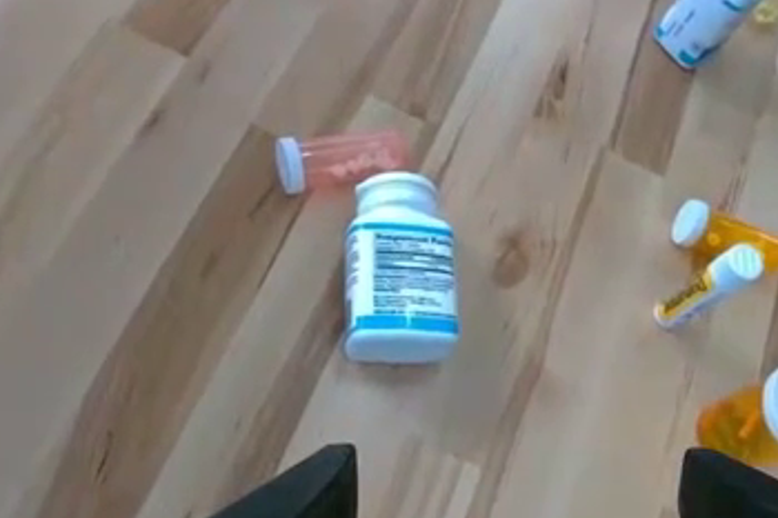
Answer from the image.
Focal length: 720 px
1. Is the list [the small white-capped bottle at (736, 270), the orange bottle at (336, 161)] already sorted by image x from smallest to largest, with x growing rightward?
No
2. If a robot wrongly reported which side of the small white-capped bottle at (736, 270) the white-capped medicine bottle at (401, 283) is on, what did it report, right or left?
Right
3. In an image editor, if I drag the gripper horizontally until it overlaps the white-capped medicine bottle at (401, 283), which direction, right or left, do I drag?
Left
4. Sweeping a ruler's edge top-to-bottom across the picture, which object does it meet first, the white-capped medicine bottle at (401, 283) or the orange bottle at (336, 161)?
The orange bottle
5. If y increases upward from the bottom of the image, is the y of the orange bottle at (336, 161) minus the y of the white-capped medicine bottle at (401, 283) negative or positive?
Positive
